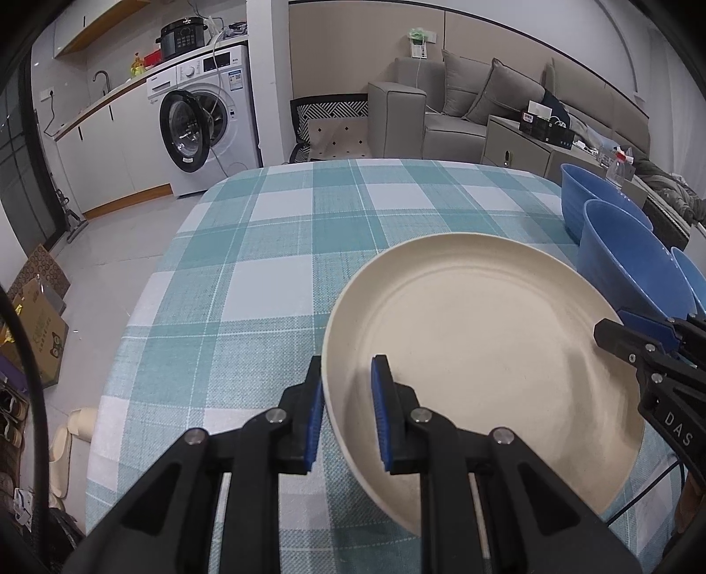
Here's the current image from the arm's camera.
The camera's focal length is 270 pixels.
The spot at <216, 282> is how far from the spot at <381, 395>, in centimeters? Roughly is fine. 20
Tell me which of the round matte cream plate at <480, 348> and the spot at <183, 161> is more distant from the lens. spot at <183, 161>
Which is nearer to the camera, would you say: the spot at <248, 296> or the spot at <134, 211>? spot at <248, 296>
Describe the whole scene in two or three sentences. A black gripper holds the rim of a round cream plate above a table covered with a teal and white checked cloth, with blue bowls at the right and another black gripper near them. Behind the table is a home interior with a grey sofa and cushions. To the left are a front-loading washing machine, a counter with white cabinets, and a pale tiled floor with shoes and a cardboard box.
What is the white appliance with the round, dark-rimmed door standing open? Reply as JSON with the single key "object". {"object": "washing machine"}
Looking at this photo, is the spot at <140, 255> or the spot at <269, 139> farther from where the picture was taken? spot at <269, 139>
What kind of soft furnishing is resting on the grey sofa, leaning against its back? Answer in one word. Cushions
